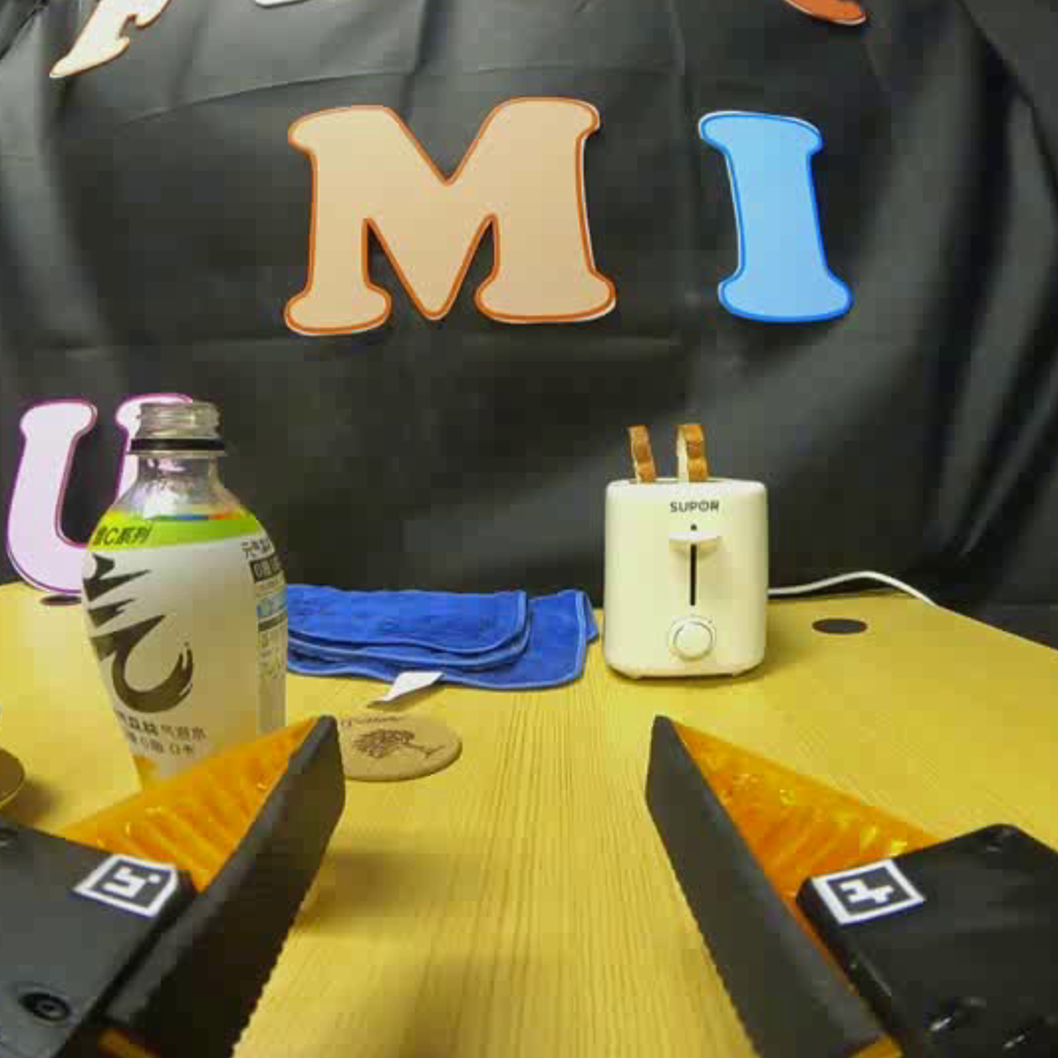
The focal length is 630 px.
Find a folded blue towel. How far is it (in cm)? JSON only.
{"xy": [433, 630], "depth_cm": 57.3}
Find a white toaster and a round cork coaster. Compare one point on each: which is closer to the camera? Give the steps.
White toaster: pixel (689, 572), depth ≈ 45.8 cm
Round cork coaster: pixel (397, 749), depth ≈ 36.1 cm
Compare the depths: 36.1 < 45.8
Closer: round cork coaster
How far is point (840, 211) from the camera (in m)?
0.651
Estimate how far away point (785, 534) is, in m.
0.679
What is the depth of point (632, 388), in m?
0.695
